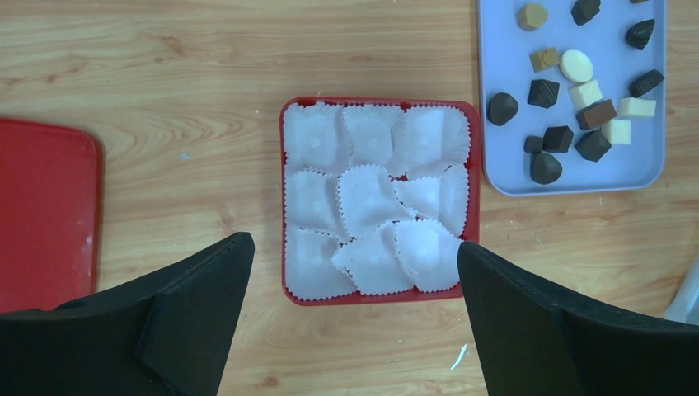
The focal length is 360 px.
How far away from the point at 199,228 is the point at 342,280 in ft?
0.495

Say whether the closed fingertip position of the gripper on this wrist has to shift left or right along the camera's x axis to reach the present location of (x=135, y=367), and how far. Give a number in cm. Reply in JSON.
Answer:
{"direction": "left", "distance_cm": 4.5}

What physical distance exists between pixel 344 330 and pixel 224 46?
0.313m

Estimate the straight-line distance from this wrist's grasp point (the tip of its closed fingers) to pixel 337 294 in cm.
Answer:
20.2

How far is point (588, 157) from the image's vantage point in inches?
15.40

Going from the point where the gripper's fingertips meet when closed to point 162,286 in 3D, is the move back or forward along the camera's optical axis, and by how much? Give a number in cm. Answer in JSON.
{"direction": "back", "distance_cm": 6.1}

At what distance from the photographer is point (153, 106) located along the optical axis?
0.341 metres

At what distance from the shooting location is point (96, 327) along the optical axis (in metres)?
0.061

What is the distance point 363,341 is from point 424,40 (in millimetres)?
327

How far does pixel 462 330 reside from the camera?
39.8 centimetres

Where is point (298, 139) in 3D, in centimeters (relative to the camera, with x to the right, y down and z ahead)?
(-5.4, -5.8, 33.4)

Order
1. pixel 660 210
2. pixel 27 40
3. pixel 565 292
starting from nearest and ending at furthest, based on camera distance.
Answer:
1. pixel 565 292
2. pixel 27 40
3. pixel 660 210

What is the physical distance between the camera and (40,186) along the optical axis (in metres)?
0.328

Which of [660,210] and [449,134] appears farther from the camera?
[660,210]

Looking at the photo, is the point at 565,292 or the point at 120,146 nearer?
the point at 565,292

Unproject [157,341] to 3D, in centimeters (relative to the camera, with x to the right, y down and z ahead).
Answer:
(-4.5, 3.2, 8.1)

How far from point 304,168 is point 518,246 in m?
0.254

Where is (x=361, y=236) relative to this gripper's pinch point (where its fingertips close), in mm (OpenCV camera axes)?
(6, 15, 198)

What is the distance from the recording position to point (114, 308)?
0.070 metres

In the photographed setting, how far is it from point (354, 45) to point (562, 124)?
247mm

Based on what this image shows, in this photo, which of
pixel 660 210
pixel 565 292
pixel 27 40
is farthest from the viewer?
pixel 660 210

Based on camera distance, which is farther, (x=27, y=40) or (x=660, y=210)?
(x=660, y=210)

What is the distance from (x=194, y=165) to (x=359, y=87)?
0.183 meters

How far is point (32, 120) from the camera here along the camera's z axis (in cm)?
32.6

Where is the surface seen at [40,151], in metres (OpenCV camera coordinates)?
(-0.292, -0.047, 0.326)

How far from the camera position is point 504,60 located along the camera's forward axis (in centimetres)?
38.3

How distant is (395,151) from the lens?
35.0cm
